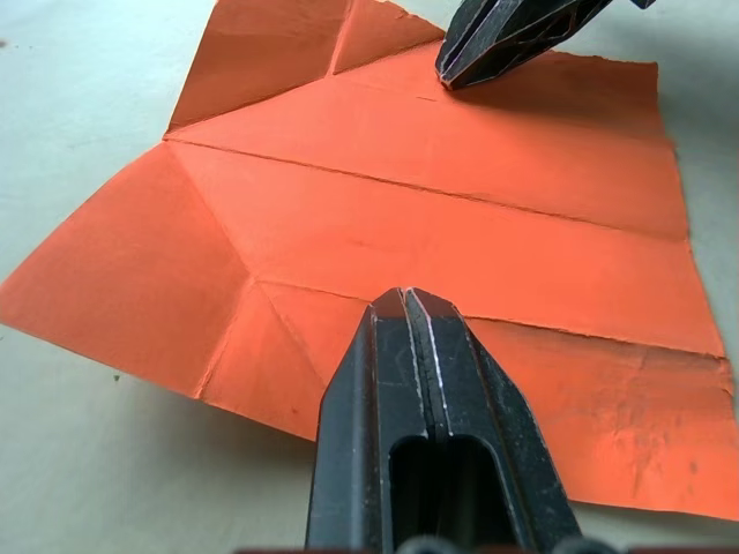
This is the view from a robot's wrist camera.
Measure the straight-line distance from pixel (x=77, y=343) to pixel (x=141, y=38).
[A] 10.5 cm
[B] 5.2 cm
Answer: A
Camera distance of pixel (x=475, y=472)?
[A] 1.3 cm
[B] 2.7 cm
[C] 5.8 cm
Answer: C
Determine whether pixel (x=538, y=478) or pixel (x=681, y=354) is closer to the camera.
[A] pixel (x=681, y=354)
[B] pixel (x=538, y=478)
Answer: B
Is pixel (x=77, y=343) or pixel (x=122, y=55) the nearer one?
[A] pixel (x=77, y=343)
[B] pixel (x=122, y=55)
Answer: A
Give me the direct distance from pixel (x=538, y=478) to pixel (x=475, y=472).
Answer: 0.8 cm.
